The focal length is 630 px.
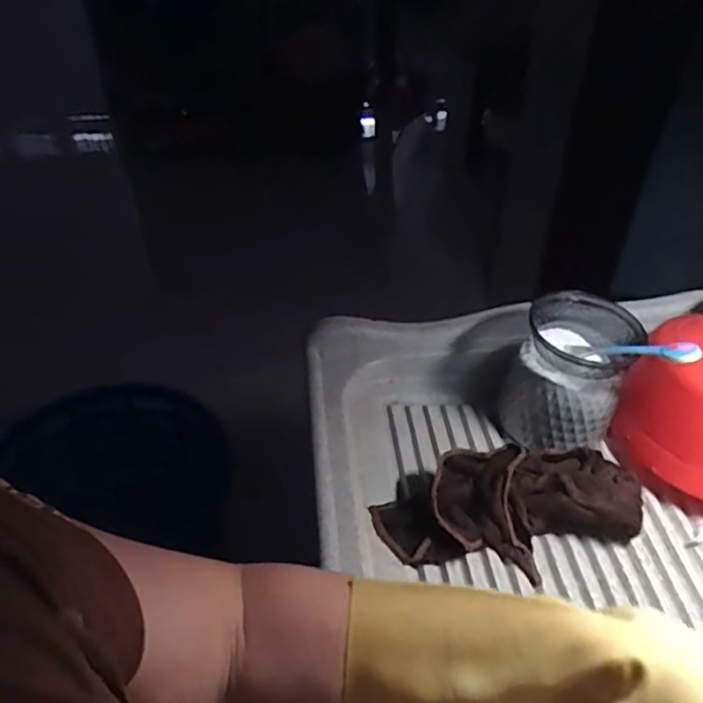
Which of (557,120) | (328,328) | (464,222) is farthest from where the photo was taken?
(464,222)

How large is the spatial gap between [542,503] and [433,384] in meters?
0.174

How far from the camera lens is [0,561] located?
222 millimetres

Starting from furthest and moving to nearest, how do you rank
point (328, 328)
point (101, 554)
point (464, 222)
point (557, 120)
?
point (464, 222) > point (557, 120) > point (328, 328) > point (101, 554)

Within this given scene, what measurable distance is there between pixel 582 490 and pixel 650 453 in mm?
90

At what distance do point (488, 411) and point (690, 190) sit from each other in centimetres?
108.0

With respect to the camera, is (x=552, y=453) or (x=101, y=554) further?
(x=552, y=453)

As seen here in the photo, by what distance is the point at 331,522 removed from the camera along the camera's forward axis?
0.495 metres

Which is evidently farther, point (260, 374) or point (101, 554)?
point (260, 374)

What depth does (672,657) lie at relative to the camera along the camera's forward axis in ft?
1.095

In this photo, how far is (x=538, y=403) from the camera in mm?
562

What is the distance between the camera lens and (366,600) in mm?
355

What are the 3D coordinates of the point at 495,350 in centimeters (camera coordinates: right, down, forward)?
(14.6, -0.1, 64.4)

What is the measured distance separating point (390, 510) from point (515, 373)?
17.6 cm

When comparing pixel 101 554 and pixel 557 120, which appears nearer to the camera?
pixel 101 554

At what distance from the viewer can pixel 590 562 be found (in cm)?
51.8

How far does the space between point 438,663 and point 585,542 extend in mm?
242

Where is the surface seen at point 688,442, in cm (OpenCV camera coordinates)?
(28.2, 7.6, 52.9)

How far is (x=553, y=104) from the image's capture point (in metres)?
1.709

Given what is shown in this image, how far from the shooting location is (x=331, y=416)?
583mm

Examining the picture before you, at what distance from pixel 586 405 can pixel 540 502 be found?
0.323 ft

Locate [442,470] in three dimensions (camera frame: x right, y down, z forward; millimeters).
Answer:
(75, 98, 522)

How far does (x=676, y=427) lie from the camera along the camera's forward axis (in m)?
0.535
